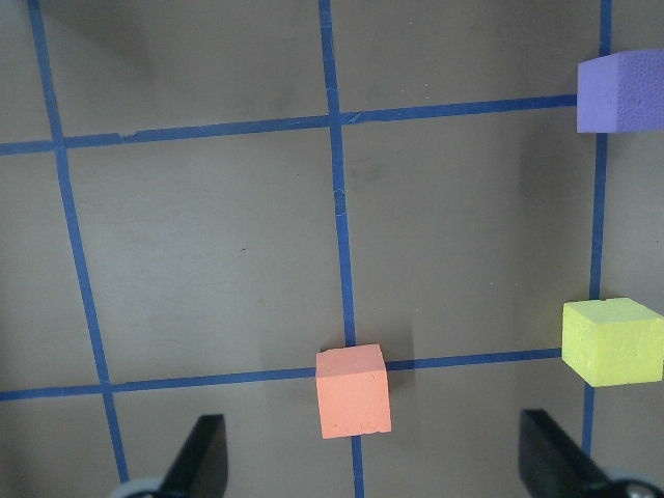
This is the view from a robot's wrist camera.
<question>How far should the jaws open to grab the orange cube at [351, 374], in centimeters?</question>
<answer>6.1cm</answer>
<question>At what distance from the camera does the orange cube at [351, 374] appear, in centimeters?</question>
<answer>41.3cm</answer>
